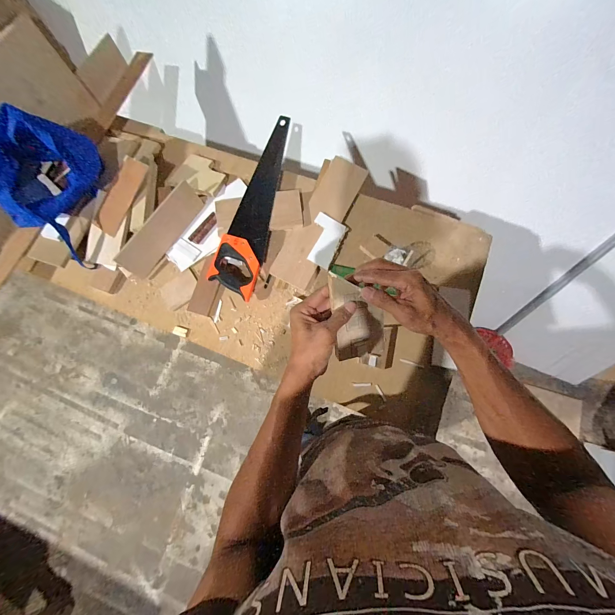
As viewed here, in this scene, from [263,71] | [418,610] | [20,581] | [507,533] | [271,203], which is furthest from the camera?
[20,581]

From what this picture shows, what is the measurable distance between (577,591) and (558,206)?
1400mm

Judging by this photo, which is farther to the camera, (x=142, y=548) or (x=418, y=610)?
(x=142, y=548)

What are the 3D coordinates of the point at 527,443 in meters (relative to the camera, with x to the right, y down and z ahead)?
(0.255, 0.158, 0.321)

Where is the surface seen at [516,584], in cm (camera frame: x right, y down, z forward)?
(13.0, 17.3, 17.3)

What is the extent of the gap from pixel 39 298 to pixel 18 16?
54.12 inches

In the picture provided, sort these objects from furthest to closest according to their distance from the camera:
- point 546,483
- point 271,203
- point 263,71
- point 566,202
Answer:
point 566,202, point 263,71, point 271,203, point 546,483

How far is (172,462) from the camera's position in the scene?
4.493 feet

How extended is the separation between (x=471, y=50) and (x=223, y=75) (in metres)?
0.916

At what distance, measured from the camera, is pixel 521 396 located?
33.0 cm

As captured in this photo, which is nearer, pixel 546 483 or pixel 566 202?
pixel 546 483

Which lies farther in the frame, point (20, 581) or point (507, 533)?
point (20, 581)

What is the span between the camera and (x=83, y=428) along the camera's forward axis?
1456mm

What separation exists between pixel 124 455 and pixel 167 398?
0.343m

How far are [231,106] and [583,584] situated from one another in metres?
1.390

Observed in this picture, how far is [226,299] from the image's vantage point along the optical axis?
2.291 feet

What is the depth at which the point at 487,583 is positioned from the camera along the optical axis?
0.584 ft

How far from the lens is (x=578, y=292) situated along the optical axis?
116.8cm

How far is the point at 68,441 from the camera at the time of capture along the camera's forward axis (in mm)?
1482

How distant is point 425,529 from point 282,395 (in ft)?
0.654

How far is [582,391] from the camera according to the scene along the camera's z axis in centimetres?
138.7

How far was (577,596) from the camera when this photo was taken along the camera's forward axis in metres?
0.164

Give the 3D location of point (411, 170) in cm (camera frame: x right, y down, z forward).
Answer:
(39.2, -51.6, 104.4)
